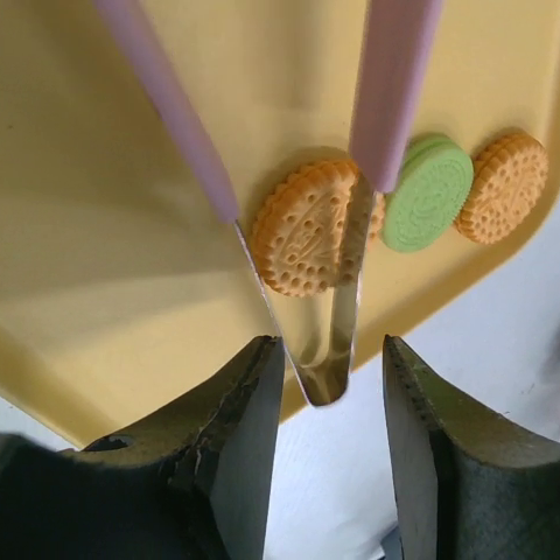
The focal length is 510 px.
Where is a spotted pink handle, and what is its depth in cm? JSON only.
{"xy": [400, 26], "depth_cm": 11.8}
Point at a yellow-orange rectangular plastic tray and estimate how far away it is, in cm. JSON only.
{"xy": [33, 242], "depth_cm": 11.9}
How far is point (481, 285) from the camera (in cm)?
28.1
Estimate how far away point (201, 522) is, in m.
0.063
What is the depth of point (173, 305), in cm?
15.6
